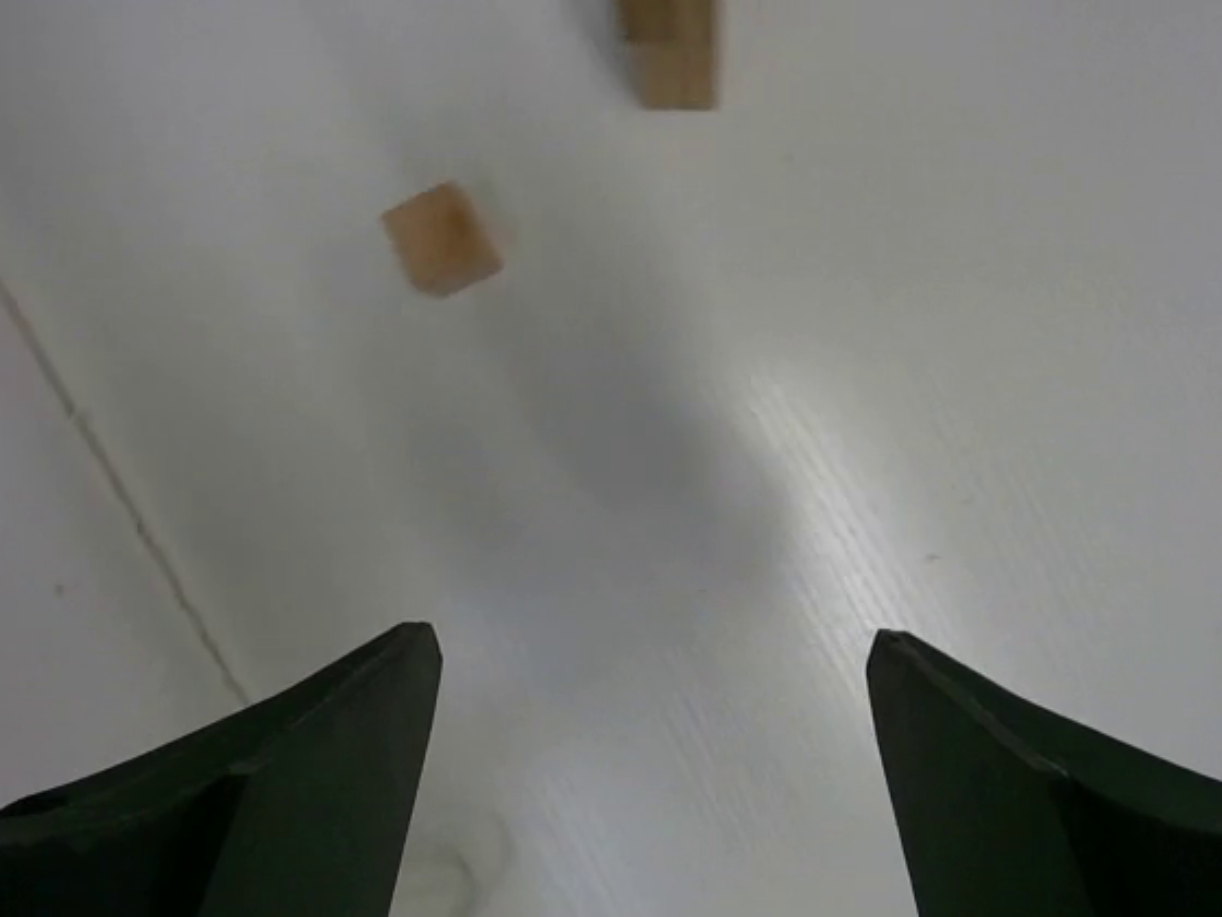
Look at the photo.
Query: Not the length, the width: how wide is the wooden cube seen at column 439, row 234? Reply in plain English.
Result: Around 0.032 metres, I'd say.
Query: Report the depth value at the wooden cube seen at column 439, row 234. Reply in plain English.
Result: 0.314 metres.
